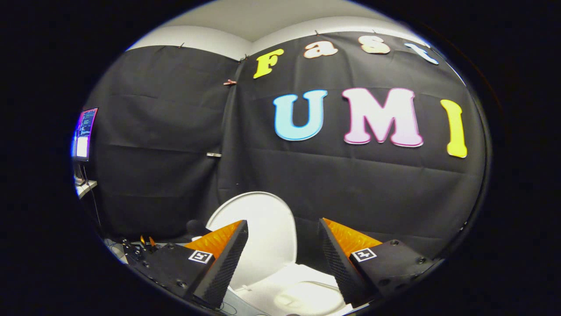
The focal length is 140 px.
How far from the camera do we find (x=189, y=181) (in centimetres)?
93.9

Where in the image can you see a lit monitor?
(85, 134)

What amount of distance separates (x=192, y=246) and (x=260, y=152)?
0.906m

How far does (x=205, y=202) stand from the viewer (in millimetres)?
1073

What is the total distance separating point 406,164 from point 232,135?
1.218 metres

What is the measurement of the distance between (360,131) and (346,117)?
0.107 m

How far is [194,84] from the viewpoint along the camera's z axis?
0.847 metres

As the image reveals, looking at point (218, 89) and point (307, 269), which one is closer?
point (307, 269)

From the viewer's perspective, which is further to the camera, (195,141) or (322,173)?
(195,141)

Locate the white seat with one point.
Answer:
(302, 291)

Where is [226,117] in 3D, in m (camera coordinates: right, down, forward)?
(-0.516, -0.471, 1.158)

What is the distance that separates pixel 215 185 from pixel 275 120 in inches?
31.46

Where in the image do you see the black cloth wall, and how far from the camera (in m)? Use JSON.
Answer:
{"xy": [175, 132], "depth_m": 0.802}

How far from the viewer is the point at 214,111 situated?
3.458 ft

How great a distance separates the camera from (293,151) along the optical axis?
31.42 inches

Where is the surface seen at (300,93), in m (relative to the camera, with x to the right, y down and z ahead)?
(0.100, -0.491, 0.775)

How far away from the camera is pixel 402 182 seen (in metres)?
0.446

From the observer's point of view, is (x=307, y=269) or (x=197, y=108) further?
(x=197, y=108)

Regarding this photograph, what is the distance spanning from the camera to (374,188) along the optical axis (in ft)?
1.724

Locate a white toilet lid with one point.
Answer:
(263,228)

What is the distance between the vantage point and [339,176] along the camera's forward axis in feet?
2.076
